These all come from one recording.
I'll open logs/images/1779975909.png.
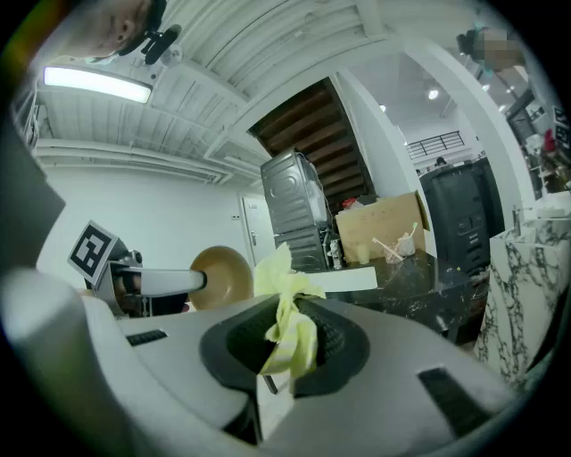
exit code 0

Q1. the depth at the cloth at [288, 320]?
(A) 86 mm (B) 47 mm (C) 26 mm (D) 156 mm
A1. (A)

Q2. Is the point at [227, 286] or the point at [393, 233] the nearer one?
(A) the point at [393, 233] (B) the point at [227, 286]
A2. (B)

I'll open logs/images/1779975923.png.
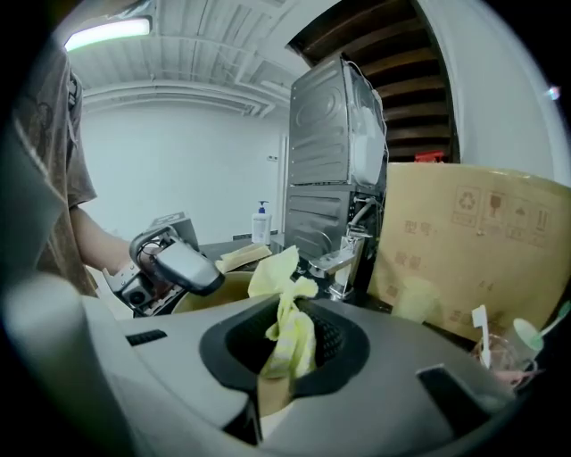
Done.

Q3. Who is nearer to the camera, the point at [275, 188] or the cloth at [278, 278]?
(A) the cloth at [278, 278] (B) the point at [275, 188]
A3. (A)

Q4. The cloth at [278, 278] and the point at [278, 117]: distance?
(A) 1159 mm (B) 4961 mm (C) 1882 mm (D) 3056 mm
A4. (D)

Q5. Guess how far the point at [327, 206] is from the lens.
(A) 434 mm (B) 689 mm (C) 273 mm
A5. (B)

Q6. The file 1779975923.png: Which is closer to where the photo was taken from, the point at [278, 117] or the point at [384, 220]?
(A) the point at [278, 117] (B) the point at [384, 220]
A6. (B)

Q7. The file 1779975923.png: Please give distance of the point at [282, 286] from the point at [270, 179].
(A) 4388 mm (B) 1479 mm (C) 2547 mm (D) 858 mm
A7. (C)

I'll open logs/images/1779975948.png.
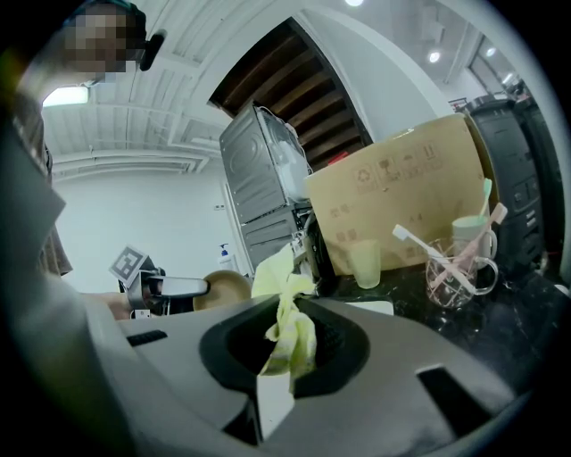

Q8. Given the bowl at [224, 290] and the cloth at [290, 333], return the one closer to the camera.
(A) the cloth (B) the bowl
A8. (A)

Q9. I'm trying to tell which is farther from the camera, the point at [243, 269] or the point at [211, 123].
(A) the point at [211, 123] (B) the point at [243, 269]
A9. (B)

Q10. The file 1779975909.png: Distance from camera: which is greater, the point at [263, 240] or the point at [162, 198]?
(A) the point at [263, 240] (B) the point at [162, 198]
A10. (A)

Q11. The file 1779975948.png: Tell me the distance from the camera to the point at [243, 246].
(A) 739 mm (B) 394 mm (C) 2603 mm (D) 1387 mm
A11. (C)

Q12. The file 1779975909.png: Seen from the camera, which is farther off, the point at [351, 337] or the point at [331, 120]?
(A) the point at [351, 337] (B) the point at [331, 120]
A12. (B)

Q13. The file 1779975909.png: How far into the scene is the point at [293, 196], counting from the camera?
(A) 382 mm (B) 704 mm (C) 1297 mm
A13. (C)

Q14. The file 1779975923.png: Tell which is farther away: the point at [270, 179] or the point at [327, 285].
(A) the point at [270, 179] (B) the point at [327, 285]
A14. (A)

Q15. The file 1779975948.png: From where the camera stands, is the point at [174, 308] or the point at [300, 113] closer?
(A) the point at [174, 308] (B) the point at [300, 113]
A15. (A)

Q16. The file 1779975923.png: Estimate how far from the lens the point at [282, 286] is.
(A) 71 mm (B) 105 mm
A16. (B)

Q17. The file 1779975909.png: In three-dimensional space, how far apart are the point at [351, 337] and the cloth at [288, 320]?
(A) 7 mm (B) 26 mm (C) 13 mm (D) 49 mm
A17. (D)

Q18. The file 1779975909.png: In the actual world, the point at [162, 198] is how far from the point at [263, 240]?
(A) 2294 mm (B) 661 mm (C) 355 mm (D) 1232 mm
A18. (A)

